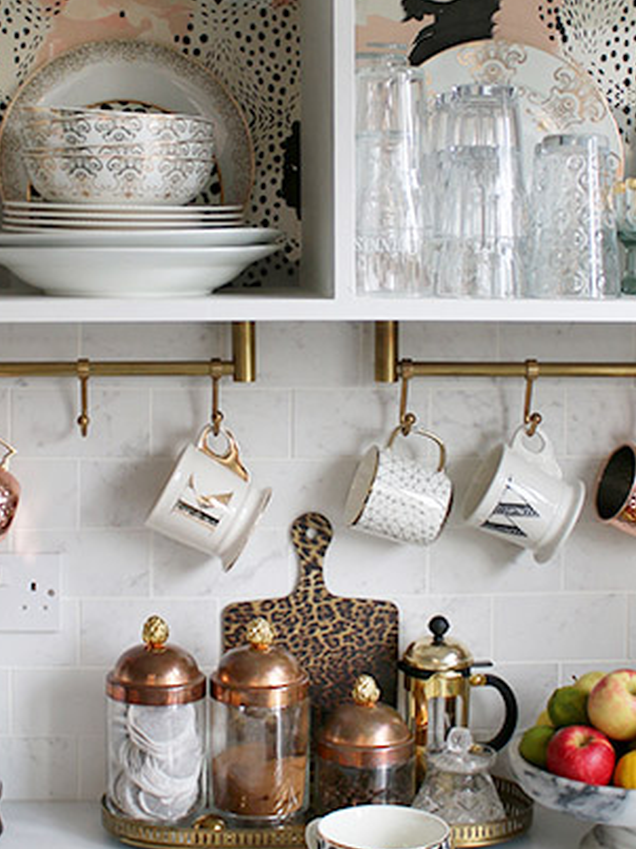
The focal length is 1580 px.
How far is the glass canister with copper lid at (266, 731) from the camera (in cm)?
171.0
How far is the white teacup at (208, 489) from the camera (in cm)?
174.6
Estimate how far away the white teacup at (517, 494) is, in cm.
177.8
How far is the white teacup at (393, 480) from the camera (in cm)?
175.8
